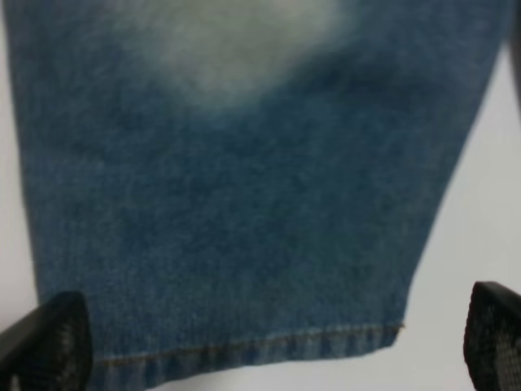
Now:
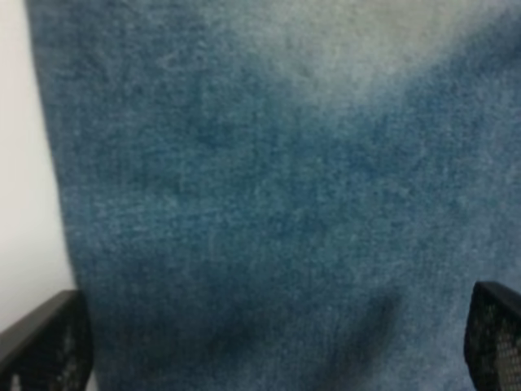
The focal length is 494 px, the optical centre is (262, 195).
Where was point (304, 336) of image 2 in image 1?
[193, 267]
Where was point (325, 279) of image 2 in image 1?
[208, 226]
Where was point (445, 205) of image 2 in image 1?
[290, 178]
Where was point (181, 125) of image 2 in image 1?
[108, 113]
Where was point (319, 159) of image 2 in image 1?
[203, 142]
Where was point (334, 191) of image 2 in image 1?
[213, 165]
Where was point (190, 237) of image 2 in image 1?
[112, 190]
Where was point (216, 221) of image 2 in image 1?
[130, 180]
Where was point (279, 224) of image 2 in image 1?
[176, 185]
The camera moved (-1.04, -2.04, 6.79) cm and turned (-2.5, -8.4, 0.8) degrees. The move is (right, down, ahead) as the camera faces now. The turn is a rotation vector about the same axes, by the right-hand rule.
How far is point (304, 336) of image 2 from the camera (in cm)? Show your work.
Same point in image 1: (193, 267)
Lens distortion: small
Corrected for the turn = (193, 267) rotated by (2.5, 8.4, -0.8) degrees = (267, 245)
Shift in y = 245 - 336 = -91 px
Pixels from centre = 245 - 195 = 50 px
Depth = (focal length · move down - pixels from centre · move ahead) / shift = (494 · (-2.04) - 50 · 6.79) / (-91) = (-1007.76 - 339.5) / (-91) = -1347.26 / (-91) = 14.8 cm
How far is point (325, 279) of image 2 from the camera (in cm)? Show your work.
Same point in image 1: (208, 226)
Lens distortion: small
Corrected for the turn = (208, 226) rotated by (2.5, 8.4, -0.8) degrees = (281, 205)
Shift in y = 205 - 279 = -74 px
Pixels from centre = 205 - 195 = 10 px
Depth = (focal length · move down - pixels from centre · move ahead) / shift = (494 · (-2.04) - 10 · 6.79) / (-74) = (-1007.76 - 67.9) / (-74) = -1075.66 / (-74) = 14.5 cm
